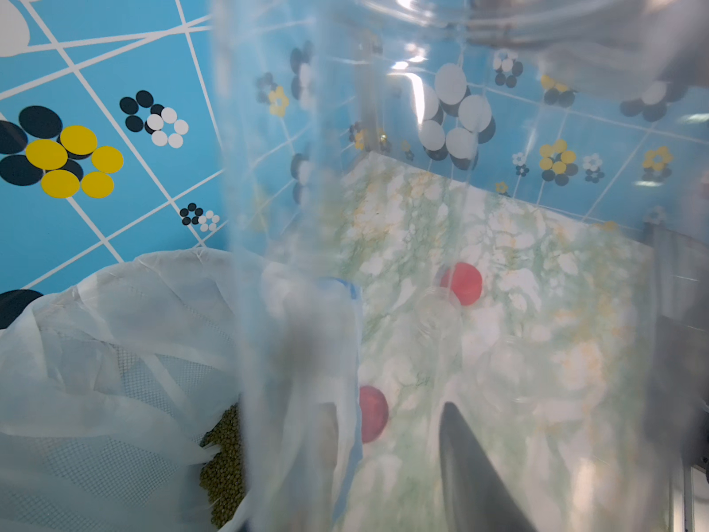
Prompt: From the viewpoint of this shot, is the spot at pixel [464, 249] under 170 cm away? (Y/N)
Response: Y

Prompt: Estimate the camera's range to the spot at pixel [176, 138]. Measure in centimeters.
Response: 47.3 cm

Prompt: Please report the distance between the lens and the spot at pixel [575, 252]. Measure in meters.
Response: 0.654 m

